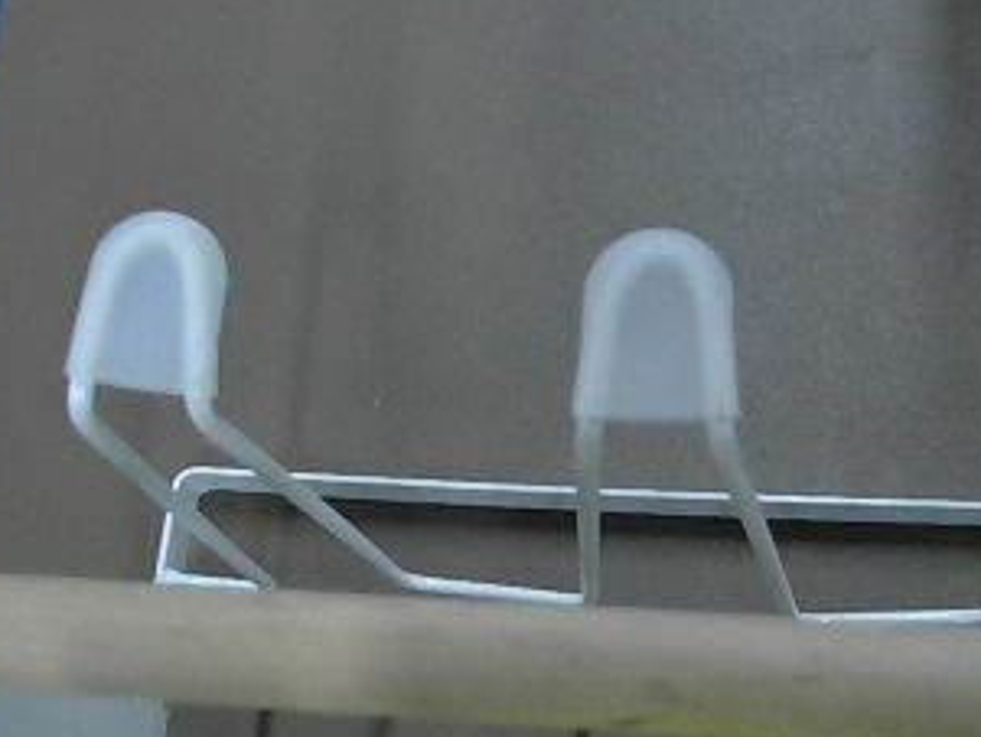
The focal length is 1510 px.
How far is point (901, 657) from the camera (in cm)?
15.7
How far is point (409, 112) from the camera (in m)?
0.38
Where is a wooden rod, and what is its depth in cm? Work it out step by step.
Location: (614, 670)
Edges: (620, 731), (627, 611)
Size in pixels = sqrt((627 - 620)^2 + (731 - 611)^2) = 120 px
Actual size ≈ 1.3 cm
Depth = focal length * actual size / size in pixels = 1510 * 1.3 / 120 = 16.4 cm
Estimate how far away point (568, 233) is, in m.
0.37
